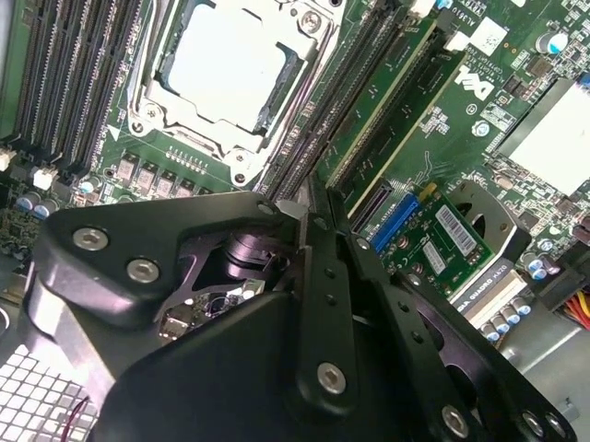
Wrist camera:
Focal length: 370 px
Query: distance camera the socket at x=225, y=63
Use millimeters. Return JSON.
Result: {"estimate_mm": 159}
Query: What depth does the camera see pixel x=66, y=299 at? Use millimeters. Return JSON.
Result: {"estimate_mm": 67}
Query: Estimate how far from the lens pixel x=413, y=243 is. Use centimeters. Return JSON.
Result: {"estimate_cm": 17.8}
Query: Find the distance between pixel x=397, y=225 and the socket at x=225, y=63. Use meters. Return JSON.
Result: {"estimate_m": 0.118}
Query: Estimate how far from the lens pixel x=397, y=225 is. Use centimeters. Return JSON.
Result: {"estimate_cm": 19.6}
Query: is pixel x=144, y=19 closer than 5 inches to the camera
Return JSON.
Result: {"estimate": false}
